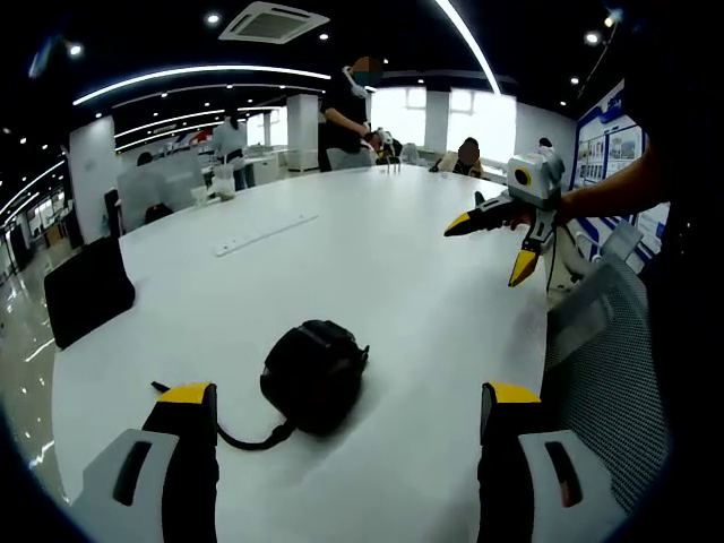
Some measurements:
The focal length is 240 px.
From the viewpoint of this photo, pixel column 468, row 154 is 1.83 m away.
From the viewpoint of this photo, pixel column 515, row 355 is 0.24 m away.
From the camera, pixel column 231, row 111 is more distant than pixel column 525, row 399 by 2.02 m.
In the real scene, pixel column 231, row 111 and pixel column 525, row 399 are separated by 3.27 m, point to point.
